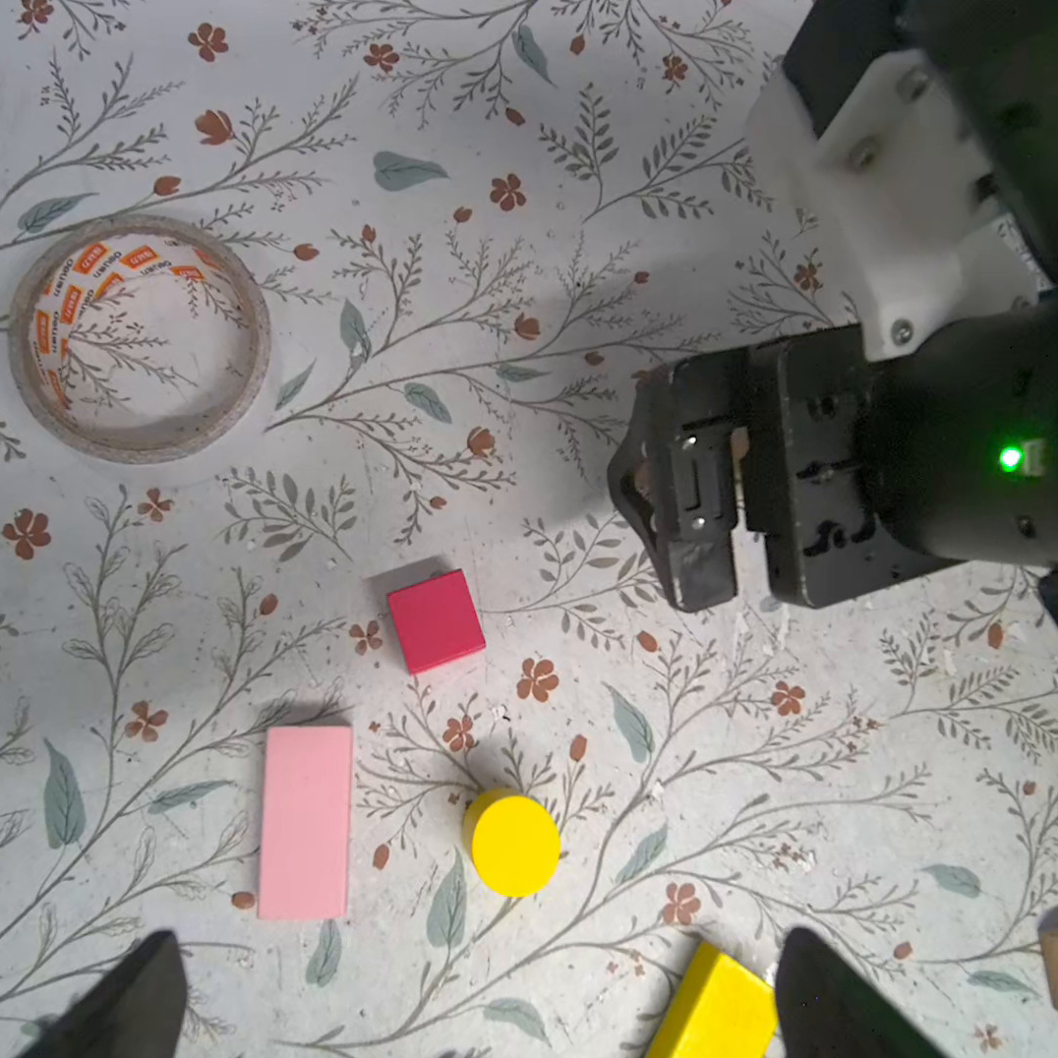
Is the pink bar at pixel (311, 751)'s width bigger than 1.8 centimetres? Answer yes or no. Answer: yes
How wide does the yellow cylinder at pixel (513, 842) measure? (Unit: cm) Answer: ~3.0 centimetres
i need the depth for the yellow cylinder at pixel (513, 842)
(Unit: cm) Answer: ~22.1 centimetres
